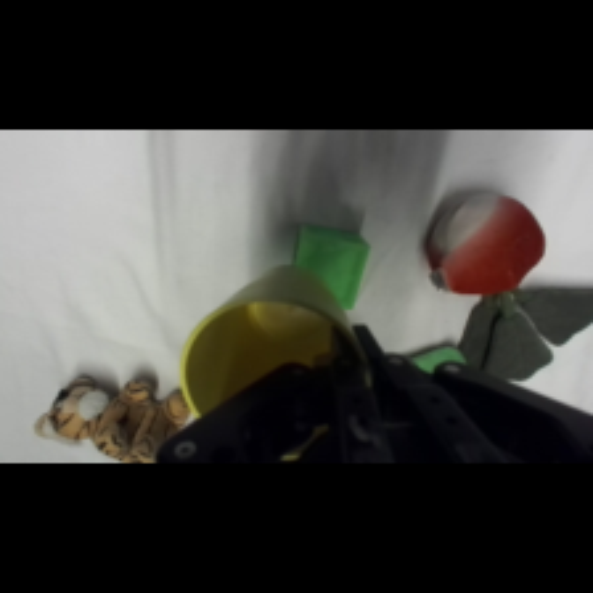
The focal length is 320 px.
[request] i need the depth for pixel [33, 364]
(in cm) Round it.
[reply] About 36 centimetres
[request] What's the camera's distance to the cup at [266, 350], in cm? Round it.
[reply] About 19 centimetres
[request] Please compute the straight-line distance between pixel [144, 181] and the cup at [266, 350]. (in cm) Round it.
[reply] About 20 centimetres
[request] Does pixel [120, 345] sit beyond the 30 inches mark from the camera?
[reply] No
